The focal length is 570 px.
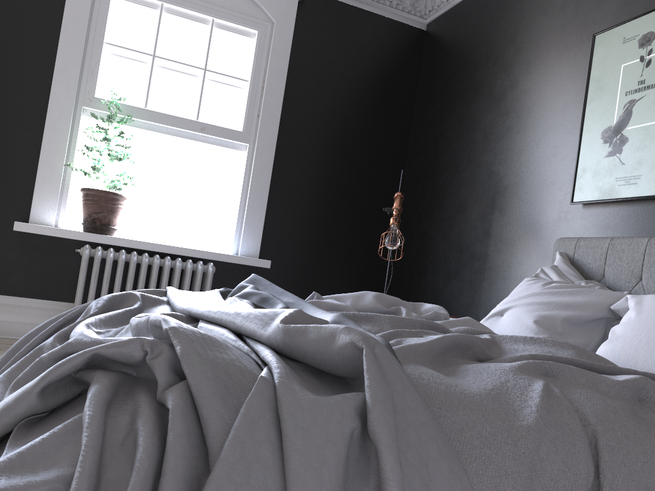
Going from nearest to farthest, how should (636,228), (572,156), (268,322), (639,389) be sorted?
(268,322) → (639,389) → (636,228) → (572,156)

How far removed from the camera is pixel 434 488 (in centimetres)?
99

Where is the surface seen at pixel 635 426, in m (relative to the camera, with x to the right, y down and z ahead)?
(0.74, 0.41, 1.37)

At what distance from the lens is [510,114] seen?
14.0ft

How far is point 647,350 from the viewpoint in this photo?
204cm

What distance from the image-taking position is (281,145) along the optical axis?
523 cm

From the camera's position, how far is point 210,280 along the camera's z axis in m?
4.64

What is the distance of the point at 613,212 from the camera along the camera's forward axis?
3263 millimetres

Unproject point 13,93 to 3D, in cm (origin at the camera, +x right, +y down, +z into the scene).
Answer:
(-246, -128, 444)

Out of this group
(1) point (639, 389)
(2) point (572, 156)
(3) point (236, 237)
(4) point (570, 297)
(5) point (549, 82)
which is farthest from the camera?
(3) point (236, 237)

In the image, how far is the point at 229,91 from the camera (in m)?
4.97

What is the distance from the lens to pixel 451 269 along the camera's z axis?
4693mm

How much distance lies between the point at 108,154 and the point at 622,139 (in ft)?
11.8

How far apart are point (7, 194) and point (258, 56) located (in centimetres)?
235

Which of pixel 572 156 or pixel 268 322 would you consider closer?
pixel 268 322

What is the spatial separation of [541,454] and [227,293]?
146 cm

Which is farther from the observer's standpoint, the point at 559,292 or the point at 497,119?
the point at 497,119

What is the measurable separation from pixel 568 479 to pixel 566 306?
1606 mm

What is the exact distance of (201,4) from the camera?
483cm

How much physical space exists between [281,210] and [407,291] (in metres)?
1.40

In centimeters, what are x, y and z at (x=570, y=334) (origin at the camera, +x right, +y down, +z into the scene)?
(111, 35, 258)

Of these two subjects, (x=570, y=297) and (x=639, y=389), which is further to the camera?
(x=570, y=297)

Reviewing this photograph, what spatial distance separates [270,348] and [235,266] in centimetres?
404
